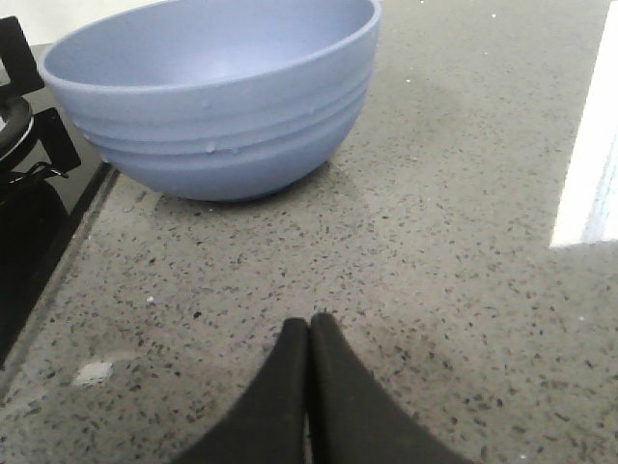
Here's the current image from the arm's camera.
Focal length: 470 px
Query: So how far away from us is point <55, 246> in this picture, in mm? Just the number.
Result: 212
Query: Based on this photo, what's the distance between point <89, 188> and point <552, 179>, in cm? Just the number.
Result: 23.0
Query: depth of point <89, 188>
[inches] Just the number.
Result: 9.8
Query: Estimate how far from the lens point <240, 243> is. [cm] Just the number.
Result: 20.5
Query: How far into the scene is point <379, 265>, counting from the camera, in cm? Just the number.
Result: 18.5
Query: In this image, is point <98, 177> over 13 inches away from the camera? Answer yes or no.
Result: no
